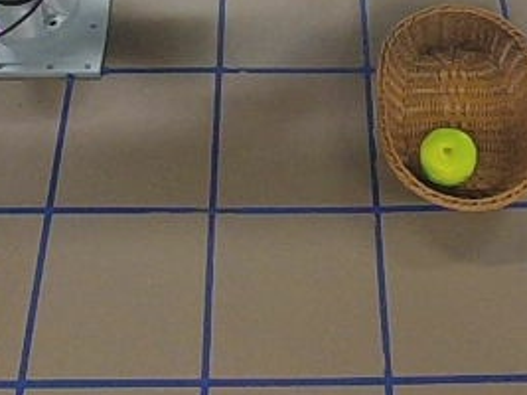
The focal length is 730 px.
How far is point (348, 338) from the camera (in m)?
0.972
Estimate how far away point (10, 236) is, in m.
1.044
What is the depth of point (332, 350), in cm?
96.5
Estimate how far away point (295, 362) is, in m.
0.956
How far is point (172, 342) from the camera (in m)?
0.971
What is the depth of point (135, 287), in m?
1.009
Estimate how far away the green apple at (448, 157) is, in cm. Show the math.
Physical size ≈ 7.6 cm
Endpoints: (421, 157), (476, 157)
Size in pixels = 476 - 421 = 55 px
Distance = focal length · physical size / size in pixels = 730 · 7.6 / 55 = 100.9 cm
